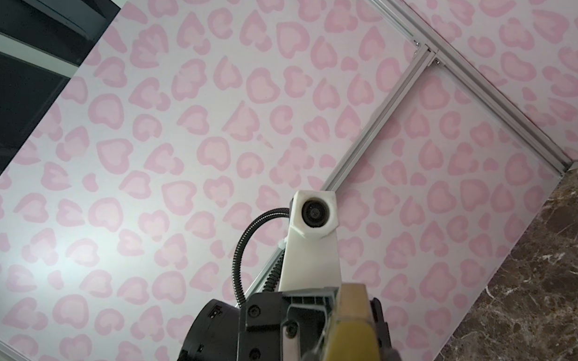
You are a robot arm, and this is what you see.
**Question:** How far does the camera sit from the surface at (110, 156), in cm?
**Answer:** 74

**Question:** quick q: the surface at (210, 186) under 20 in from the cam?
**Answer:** Nope

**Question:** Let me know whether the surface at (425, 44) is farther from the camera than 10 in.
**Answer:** Yep

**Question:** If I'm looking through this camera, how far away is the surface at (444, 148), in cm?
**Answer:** 67

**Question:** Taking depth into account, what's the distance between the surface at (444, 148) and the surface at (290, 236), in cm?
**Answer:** 56

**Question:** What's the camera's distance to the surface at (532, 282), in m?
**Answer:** 0.49

